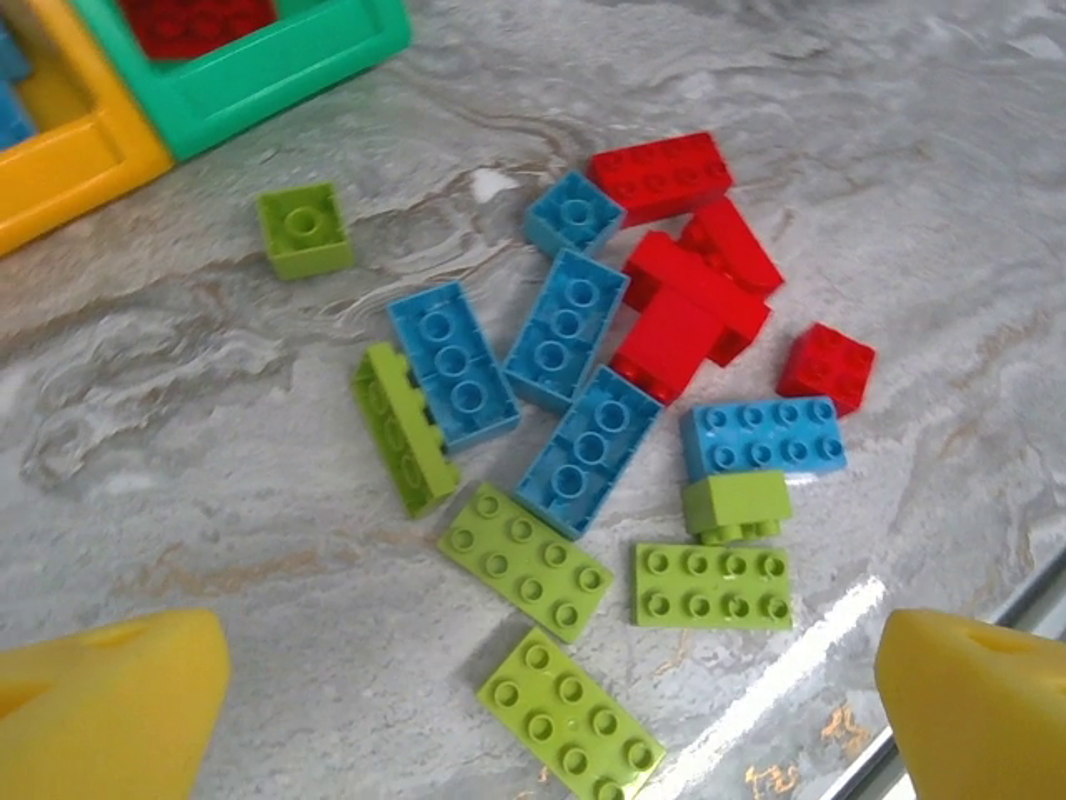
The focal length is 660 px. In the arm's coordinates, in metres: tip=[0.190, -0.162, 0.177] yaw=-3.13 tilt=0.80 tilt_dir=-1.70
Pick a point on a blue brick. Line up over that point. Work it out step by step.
Blue brick: at (457, 370)
Where the gripper would land: (490, 638)
Offset right in the image ≈ -0.017 m
Offset up in the image ≈ 0.103 m
Image right, in the arm's axes = (cos(yaw), sin(yaw)) = (cos(-3.13), sin(-3.13)) = (-1.000, -0.012)
Image up, in the arm's axes = (-sin(yaw), cos(yaw)) = (0.012, -1.000)
Move = offset right · image right + offset up · image up = -0.017 · (-1.000, -0.012) + 0.103 · (0.012, -1.000) = (0.018, -0.103) m
Target = tip + move = (0.190, -0.162) + (0.018, -0.103) = (0.208, -0.265) m
Distance to move = √(0.018² + (-0.103)²) = 0.105 m
Lined up before the move (within 0.02 m)? 0.105 ≥ 0.02, so no
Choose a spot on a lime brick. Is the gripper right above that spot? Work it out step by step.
Lime brick: at (512, 550)
Where the gripper would land: (490, 638)
Offset right in the image ≈ 0.007 m
Offset up in the image ≈ 0.032 m
Image right, in the arm's axes = (cos(yaw), sin(yaw)) = (cos(-3.13), sin(-3.13)) = (-1.000, -0.012)
Image up, in the arm's axes = (-sin(yaw), cos(yaw)) = (0.012, -1.000)
Move = offset right · image right + offset up · image up = 0.007 · (-1.000, -0.012) + 0.032 · (0.012, -1.000) = (-0.007, -0.032) m
Target = tip + move = (0.190, -0.162) + (-0.007, -0.032) = (0.183, -0.194) m
Distance to move = √((-0.007)² + (-0.032)²) = 0.033 m
Lined up (within 0.02 m)? 0.033 ≥ 0.02, so no
